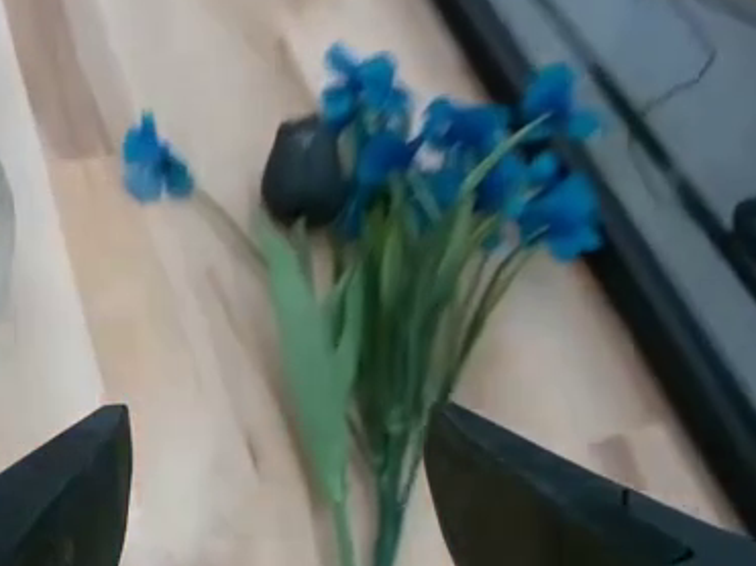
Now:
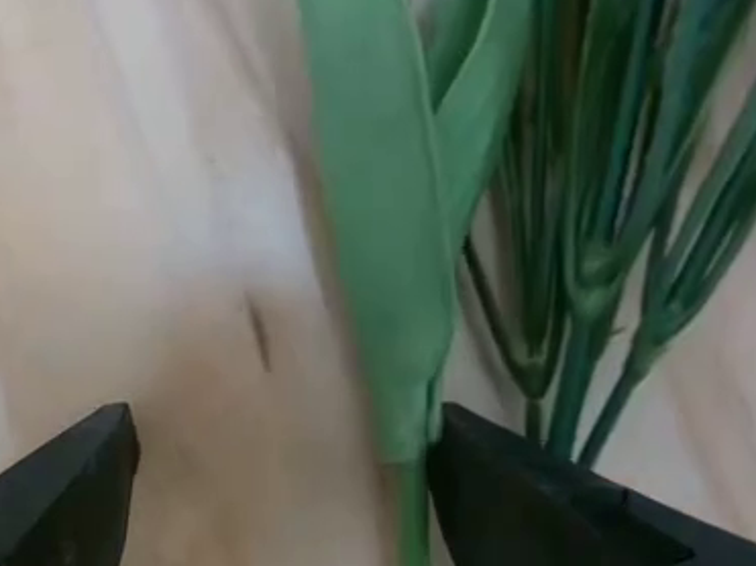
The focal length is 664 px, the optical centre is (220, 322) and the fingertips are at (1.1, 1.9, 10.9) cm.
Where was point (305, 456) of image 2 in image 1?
[278, 513]
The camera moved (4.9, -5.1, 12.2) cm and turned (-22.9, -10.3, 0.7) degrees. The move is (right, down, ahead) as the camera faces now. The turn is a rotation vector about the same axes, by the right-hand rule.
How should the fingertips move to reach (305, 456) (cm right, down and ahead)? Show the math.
Same point in image 1: (278, 513)
Lens distortion: small
With the camera's turn undone = (278, 513) rotated by (22.9, 10.3, -0.7) degrees = (400, 242)
Shift in y = 242 - 456 = -214 px
Pixels from centre = 242 - 322 = -80 px
Depth = (focal length * move down - pixels from centre * move ahead) / shift = (664 * (-5.1) - (-80) * 12.2) / (-214) = (-3386.4 - (-976)) / (-214) = -2410.4 / (-214) = 11.3 cm
Right of the camera = (x - centre x) * depth / focal length = (305 - 220) * 11.3 / 664 = 1.4 cm
Down from the camera = (y - centre y) * depth / focal length = (456 - 322) * 11.3 / 664 = 2.3 cm
From the fingertips = (right, down, depth) - fingertips = (1.4, 2.3, 11.3) - (1.1, 1.9, 10.9) = (0.3, 0.4, 0.4) cm
Between the fingers? yes
